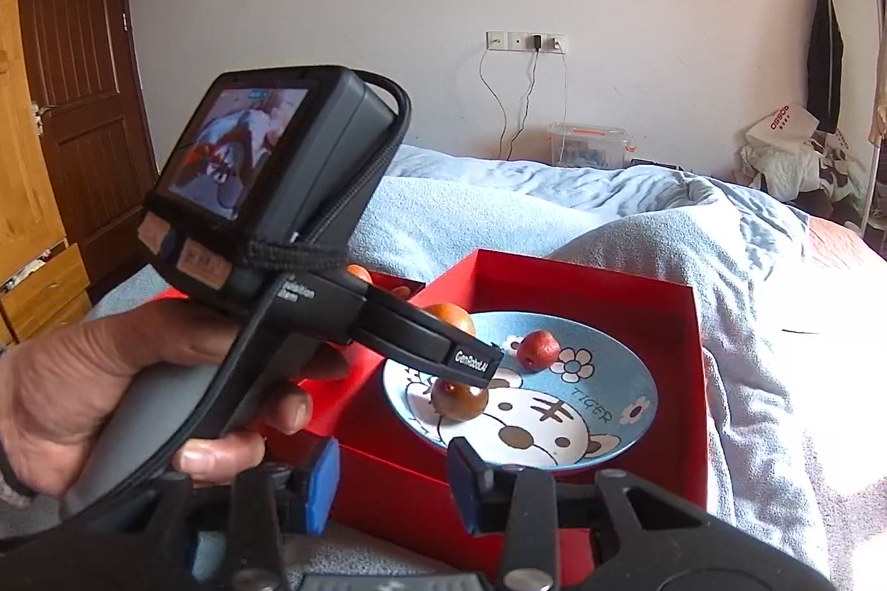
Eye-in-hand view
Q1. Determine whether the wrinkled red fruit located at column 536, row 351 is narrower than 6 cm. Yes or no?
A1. yes

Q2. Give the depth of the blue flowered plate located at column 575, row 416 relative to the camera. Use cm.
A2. around 32.7 cm

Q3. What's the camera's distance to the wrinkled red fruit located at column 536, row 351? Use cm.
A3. around 37.2 cm

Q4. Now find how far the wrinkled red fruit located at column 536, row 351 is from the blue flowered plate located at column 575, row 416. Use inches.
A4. around 2.7 in

